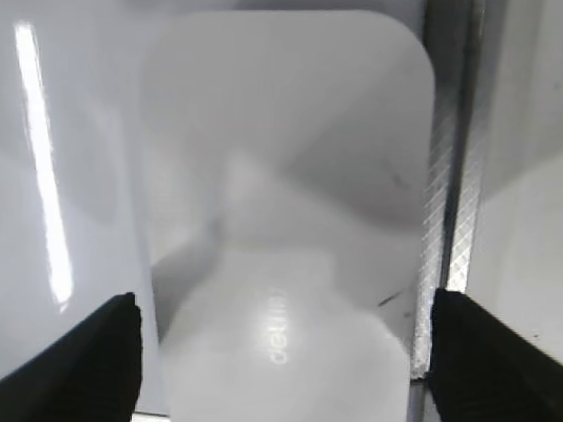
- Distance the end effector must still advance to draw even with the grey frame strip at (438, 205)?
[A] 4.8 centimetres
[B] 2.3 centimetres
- B
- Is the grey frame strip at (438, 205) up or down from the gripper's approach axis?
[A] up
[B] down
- A
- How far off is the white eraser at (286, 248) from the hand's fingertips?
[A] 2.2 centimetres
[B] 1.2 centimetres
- A
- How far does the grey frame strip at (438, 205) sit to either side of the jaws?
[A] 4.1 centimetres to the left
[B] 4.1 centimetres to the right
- B
